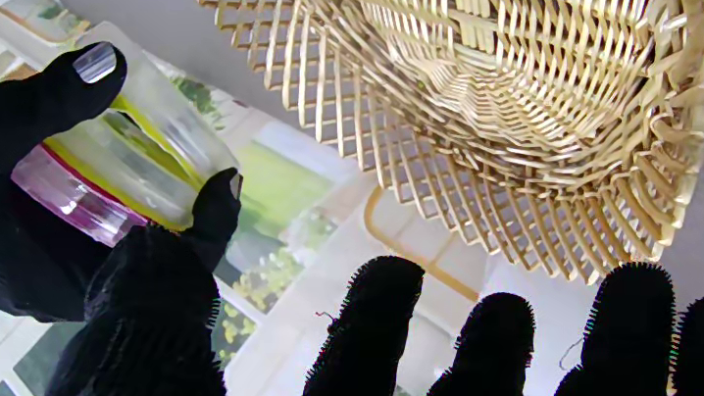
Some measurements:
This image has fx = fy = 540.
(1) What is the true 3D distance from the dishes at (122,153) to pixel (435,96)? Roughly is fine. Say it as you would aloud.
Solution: One hundred seventy-six millimetres
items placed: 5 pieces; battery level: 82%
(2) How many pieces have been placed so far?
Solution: 5 pieces have been placed so far.
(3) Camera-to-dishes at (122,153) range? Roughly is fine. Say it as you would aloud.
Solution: Two hundred twenty-one millimetres
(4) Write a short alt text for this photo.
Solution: A black-gloved hand holds a few clear, colorful-edged items near a woven basket.
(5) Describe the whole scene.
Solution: A dark gloved hand on the left holds a bunch of clear plastic-looking pieces with yellow and pink coloring. A light woven basket fills the upper right, and more black fingertips reach up from the bottom edge. The background is pale, with patches of green and some leafy shapes.
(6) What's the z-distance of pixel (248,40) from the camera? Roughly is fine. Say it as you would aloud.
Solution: Two hundred eighty-six millimetres
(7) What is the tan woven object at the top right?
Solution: A wicker basket
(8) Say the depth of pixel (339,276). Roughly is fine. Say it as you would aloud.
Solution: Five hundred seventy-seven millimetres
